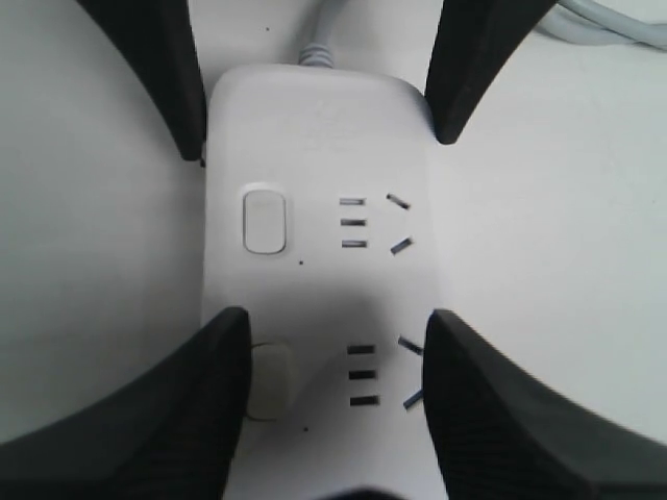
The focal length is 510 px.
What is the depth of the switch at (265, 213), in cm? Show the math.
True span ≈ 1.8 cm
Edges: (265, 190), (265, 253)
Span in the image = 253 - 190 = 63 px
Distance from the camera = focal length · true span / span in the image = 510 · 1.8 / 63 = 14.6 cm
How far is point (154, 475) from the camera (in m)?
0.060
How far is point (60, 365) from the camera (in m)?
0.148
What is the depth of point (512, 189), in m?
0.201
